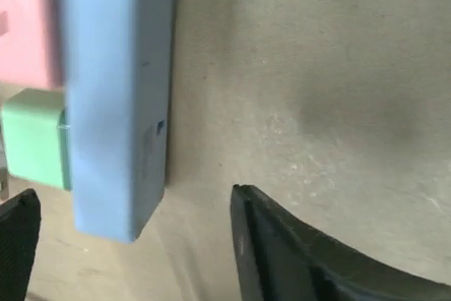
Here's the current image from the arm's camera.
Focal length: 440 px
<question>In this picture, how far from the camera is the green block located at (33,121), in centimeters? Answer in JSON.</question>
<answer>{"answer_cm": 19}</answer>
